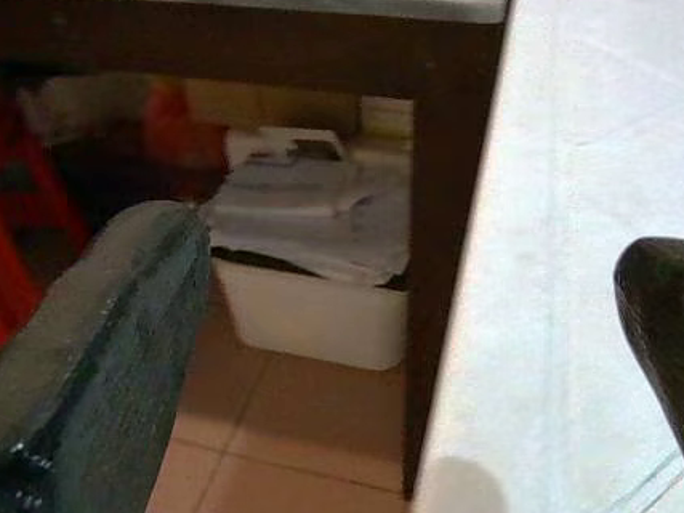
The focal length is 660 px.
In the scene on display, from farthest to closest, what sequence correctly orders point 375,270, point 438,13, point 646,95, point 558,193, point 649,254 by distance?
1. point 375,270
2. point 438,13
3. point 646,95
4. point 558,193
5. point 649,254

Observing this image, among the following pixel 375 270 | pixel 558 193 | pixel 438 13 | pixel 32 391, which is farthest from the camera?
pixel 375 270

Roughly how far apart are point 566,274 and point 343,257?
71.6cm

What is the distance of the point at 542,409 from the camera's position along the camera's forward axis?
16.3 centimetres

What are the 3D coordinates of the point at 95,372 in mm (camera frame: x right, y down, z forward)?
(-24, 11, 65)

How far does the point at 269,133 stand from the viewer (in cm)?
106.1

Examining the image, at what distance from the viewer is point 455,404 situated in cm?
16.7

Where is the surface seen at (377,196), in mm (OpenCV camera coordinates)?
(57, -95, 1008)

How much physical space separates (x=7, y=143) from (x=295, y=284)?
1.539 feet

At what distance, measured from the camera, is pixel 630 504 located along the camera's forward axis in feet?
0.467

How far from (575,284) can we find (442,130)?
33.1 centimetres

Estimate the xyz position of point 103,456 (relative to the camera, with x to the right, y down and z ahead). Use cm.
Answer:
(-2.4, 2.0, 6.8)

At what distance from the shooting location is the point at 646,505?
0.465 feet

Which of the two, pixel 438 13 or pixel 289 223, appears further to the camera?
pixel 289 223

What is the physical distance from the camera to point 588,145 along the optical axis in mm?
266

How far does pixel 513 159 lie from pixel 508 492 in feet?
0.491

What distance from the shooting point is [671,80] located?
31.1 cm

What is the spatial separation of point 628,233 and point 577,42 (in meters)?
0.183

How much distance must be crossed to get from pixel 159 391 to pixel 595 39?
354 mm

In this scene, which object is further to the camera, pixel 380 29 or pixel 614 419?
pixel 380 29

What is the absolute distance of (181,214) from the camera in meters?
0.092

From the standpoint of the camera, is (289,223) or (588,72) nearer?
(588,72)

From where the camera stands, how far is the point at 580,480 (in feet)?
0.484
